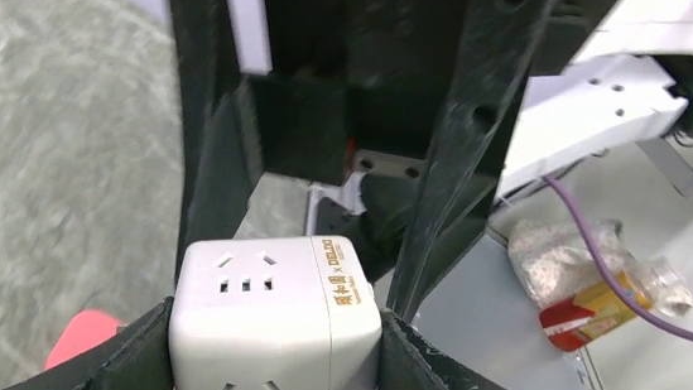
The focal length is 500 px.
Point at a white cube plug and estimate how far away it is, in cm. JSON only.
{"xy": [274, 321], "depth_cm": 13.0}
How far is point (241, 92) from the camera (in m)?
0.185
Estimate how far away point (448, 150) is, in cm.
14.5
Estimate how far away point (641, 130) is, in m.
0.394
